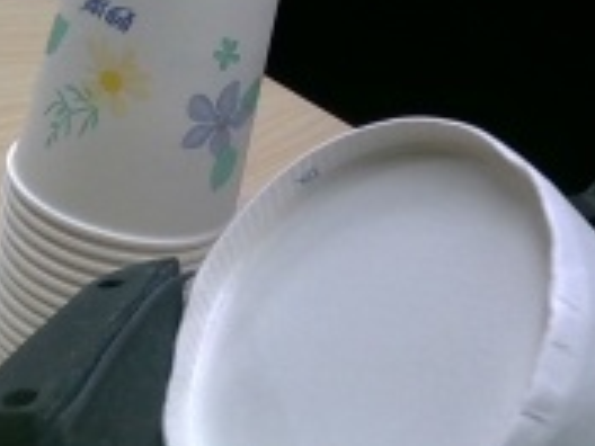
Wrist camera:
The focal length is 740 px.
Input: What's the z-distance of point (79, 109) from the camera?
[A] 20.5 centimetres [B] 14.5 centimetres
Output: [A] 20.5 centimetres
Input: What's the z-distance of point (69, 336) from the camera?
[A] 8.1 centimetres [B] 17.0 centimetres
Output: [A] 8.1 centimetres
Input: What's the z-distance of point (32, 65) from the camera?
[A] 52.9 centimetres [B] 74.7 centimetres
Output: [A] 52.9 centimetres
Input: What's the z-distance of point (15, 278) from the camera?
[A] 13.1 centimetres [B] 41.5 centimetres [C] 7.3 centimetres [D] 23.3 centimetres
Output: [D] 23.3 centimetres
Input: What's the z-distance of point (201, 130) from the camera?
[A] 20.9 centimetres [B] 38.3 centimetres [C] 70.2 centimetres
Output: [A] 20.9 centimetres
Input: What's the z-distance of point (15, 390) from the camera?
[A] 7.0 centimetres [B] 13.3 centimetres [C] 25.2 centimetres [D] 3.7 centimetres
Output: [A] 7.0 centimetres
